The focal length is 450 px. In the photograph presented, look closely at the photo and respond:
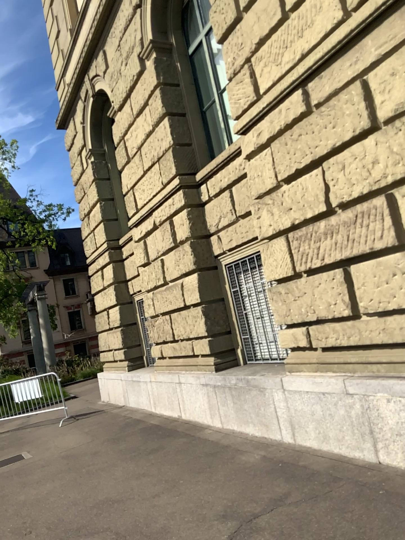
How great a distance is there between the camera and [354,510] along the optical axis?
3.10 m

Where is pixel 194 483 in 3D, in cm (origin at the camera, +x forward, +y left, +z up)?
(430, 7, -211)

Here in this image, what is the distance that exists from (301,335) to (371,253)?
128 cm

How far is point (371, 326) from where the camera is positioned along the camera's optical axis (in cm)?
392

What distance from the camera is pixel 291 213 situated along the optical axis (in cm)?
468

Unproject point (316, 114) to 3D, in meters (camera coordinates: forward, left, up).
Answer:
(4.26, -1.10, 1.43)

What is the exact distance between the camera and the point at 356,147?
12.7ft

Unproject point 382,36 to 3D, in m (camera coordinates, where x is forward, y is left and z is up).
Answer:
(3.57, -1.44, 1.82)

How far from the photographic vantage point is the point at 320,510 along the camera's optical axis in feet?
10.4

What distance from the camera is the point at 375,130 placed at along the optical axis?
12.1 feet

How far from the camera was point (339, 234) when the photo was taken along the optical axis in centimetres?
410

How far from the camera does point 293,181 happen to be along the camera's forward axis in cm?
462

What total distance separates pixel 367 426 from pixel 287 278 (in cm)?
166

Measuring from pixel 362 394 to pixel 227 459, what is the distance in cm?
164

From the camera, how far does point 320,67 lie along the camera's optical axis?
168 inches
